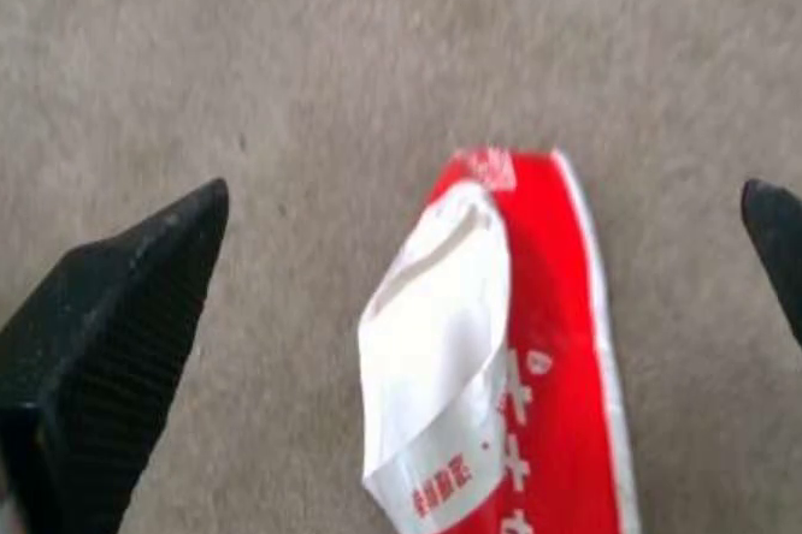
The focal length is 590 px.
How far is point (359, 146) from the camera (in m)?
0.28
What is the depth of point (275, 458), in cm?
22.2
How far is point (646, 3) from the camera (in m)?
0.30
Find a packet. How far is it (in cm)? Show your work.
Pixel: (538, 384)
Opposite edges: (362, 386), (614, 355)
Size in the image = sqrt((614 - 362)^2 + (386 - 355)^2) = 254 px
Actual size ≈ 9.3 cm
Distance from the camera = focal length * actual size / size in the image = 590 * 9.3 / 254 = 21.6 cm
